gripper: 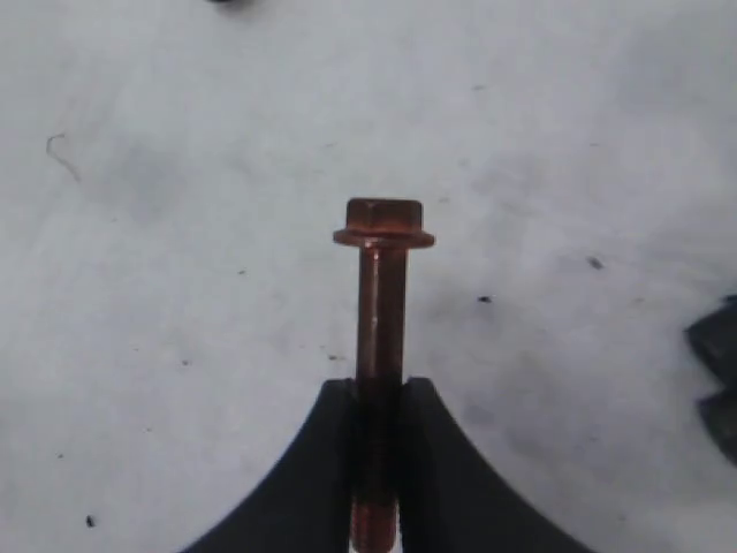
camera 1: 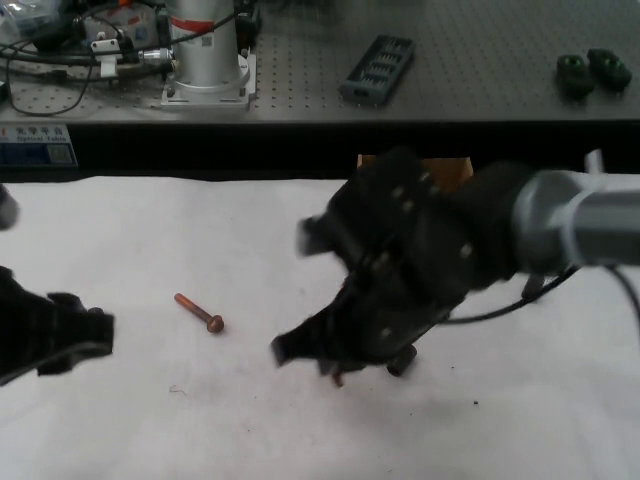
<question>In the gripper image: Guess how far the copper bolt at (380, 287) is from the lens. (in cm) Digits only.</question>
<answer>10.1</answer>
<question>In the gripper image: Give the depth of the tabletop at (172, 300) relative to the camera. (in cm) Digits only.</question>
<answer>18.3</answer>
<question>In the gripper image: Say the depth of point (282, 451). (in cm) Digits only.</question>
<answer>17.3</answer>
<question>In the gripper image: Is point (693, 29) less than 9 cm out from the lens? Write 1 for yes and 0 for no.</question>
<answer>0</answer>
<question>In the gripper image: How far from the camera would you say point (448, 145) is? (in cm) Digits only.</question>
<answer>16.8</answer>
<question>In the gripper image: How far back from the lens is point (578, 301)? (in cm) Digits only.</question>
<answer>15.8</answer>
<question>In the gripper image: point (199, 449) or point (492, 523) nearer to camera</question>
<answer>point (492, 523)</answer>
